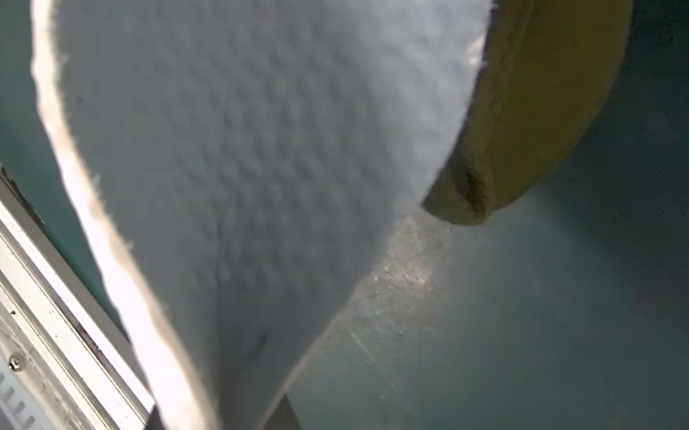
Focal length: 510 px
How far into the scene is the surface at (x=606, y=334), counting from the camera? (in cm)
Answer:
20.0 centimeters
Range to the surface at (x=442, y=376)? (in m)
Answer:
0.220 meters
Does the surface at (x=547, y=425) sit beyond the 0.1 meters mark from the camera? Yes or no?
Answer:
Yes
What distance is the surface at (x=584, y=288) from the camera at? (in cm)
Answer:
19.6 centimeters
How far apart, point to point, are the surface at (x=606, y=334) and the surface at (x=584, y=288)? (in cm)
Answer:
1.6 centimeters
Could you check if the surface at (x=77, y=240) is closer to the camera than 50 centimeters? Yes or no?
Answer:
Yes
